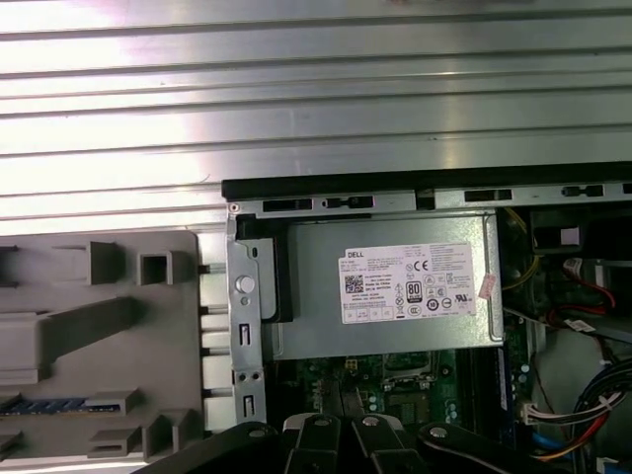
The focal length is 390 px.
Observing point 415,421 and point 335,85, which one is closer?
point 415,421

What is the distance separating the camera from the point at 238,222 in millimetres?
214

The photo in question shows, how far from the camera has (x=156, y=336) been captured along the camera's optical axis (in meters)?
0.371

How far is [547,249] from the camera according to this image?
0.231 metres

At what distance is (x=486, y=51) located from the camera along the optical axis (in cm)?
39.0

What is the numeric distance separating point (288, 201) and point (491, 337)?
13.9 centimetres

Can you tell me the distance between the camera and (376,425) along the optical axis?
11.0cm

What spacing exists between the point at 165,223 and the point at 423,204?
26.3cm

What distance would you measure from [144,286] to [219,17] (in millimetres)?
276

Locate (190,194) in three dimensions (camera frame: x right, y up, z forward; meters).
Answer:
(-0.122, 0.047, 0.382)

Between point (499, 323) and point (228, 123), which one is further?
point (228, 123)

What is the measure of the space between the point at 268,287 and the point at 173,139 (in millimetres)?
242

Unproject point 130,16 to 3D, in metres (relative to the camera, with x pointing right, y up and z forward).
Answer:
(-0.183, 0.225, 0.385)

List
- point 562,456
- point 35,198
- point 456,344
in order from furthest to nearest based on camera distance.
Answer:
point 35,198 → point 562,456 → point 456,344

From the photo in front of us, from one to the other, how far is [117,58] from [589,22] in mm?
475

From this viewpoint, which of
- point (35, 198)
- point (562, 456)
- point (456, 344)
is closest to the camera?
point (456, 344)

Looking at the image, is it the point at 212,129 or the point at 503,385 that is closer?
the point at 503,385

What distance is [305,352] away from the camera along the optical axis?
22.1 centimetres

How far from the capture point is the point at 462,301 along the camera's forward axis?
224 mm

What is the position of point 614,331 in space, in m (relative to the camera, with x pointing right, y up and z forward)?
(0.213, -0.063, 0.275)

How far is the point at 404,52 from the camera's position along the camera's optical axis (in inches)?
15.32

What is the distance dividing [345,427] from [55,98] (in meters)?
0.424

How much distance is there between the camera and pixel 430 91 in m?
0.389
